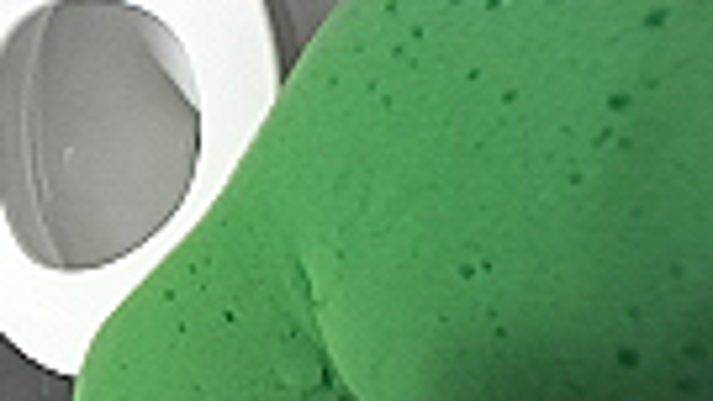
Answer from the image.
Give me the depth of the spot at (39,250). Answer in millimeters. The camera is 422mm from the spot at (39,250).
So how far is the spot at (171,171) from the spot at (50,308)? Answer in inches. approx 9.4in
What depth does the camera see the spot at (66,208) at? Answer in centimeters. About 48.4cm from the camera.
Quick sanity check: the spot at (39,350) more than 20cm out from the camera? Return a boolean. True
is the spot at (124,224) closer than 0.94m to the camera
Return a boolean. True
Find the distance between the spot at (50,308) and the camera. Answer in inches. 14.5in.
